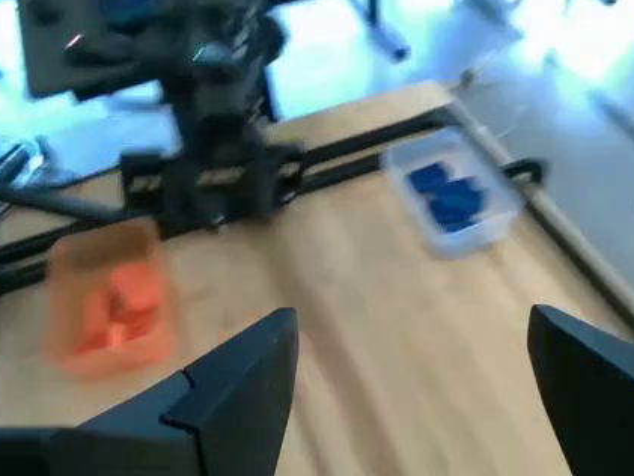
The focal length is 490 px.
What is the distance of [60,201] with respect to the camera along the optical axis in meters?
0.636

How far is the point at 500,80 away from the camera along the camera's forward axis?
232.4 centimetres

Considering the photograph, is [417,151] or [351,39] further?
[351,39]

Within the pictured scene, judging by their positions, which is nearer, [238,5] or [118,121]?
[238,5]

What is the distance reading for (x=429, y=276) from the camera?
642 millimetres

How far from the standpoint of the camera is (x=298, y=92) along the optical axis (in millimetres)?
2394

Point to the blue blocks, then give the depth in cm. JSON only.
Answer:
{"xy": [449, 196], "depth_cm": 69.4}

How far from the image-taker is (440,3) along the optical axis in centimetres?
283.1

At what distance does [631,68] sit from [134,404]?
2.858 m

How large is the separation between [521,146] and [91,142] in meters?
1.863

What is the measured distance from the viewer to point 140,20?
96.7cm

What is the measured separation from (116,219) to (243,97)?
10.17 inches

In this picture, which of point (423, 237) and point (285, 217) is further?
point (285, 217)

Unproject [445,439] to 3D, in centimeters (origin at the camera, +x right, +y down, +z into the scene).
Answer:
(13.8, 21.7, 51.1)

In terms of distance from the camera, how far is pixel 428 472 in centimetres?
49.3

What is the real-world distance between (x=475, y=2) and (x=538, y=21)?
40.1 cm

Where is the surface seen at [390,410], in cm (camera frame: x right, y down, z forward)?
(8.4, 19.3, 53.8)

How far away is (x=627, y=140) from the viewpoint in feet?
6.453
